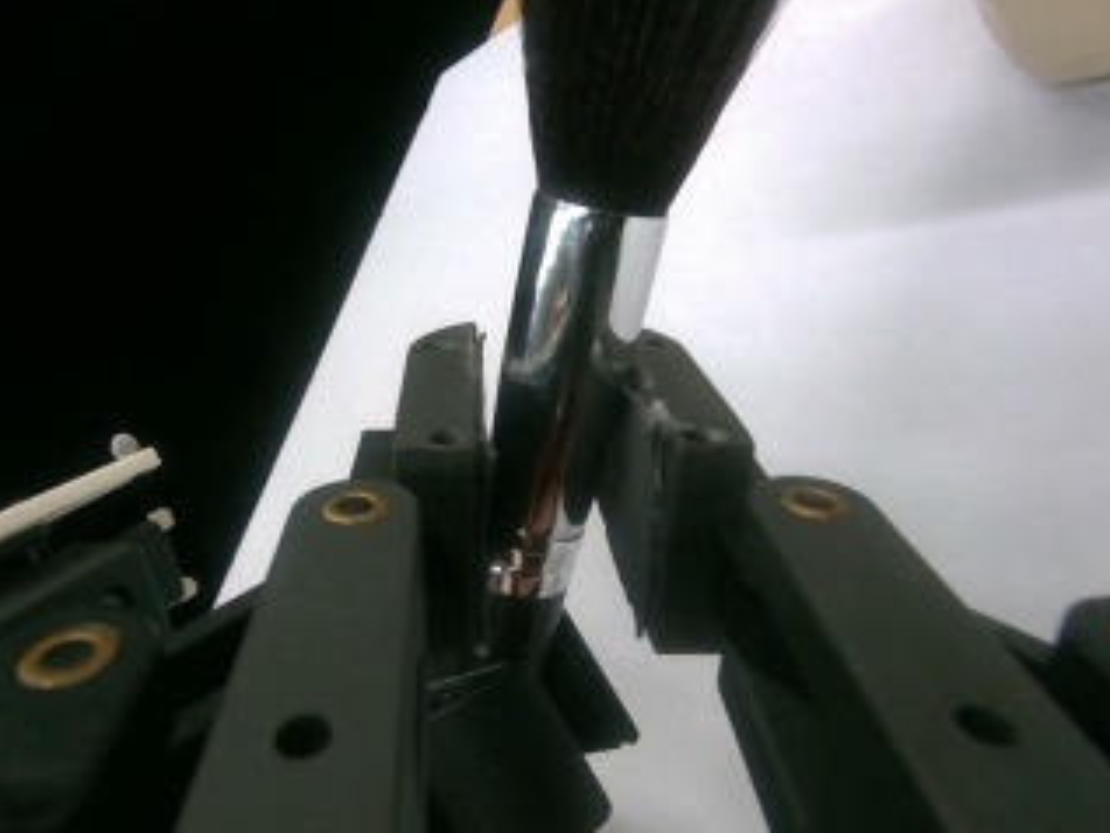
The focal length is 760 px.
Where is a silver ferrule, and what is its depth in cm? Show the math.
Position in the image: (593, 250)
Opposite edges: (521, 597), (599, 210)
Apparent size = √((599 - 521)² + (597 - 210)²) = 395 px
Physical size ≈ 4.6 cm
Distance = focal length · physical size / apparent size = 760 · 4.6 / 395 = 8.9 cm
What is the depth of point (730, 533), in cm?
7.6
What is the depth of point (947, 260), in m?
0.193
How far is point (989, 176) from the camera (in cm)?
19.3
